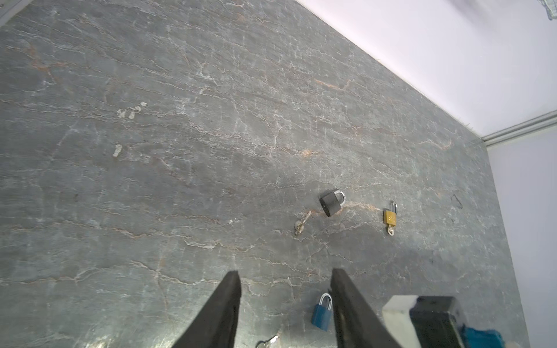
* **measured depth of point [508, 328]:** 17.9 inches.
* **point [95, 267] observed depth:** 8.0 inches.
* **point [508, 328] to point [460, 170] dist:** 14.3 inches.
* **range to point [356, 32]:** 20.8 inches.
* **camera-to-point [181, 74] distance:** 11.9 inches.
